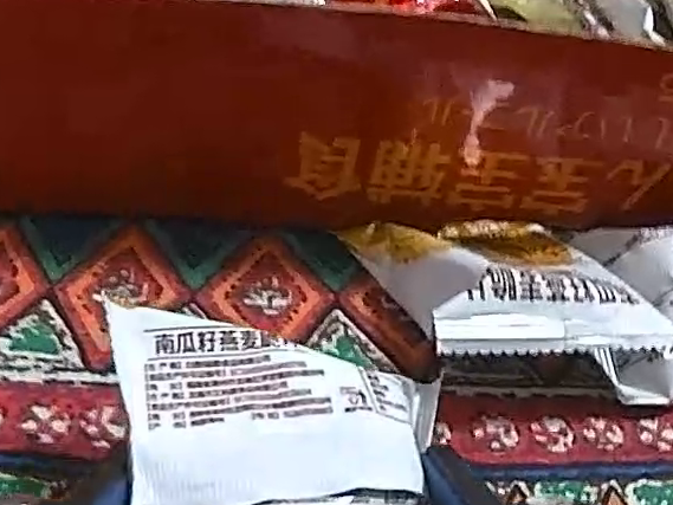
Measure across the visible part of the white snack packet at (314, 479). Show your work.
Physical span ≈ 4.5 cm
Endpoints: (129, 462), (421, 489)
Apparent span = √((421 − 129)² + (489 − 462)²) = 293 px
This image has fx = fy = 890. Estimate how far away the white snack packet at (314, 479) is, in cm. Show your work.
Depth = focal length × physical span / apparent span = 890 × 4.5 / 293 = 13.7 cm
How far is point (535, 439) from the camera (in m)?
0.195
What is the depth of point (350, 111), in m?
0.217
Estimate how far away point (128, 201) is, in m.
0.236
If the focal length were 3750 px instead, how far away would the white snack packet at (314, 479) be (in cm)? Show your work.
Depth = focal length × physical span / apparent span = 3750 × 4.5 / 293 = 57.6 cm
